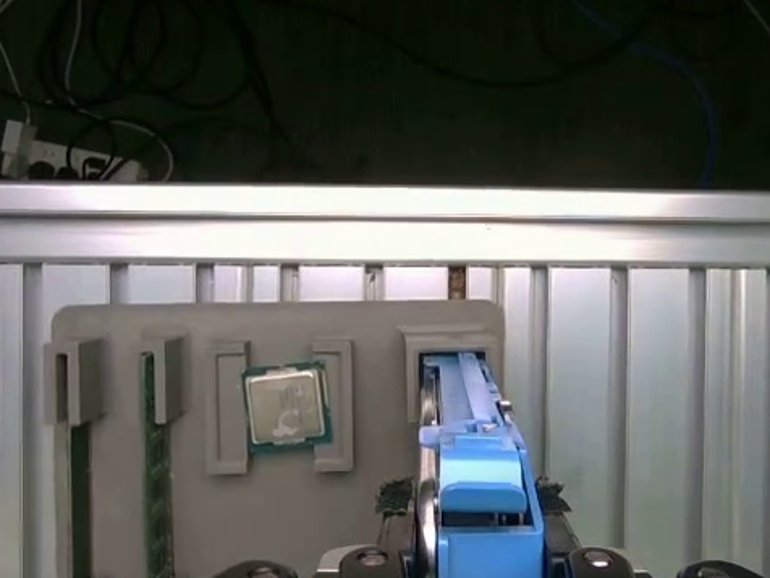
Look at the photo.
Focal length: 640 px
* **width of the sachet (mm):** can't see any sachet
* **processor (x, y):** 287,407
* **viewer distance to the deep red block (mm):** not visible
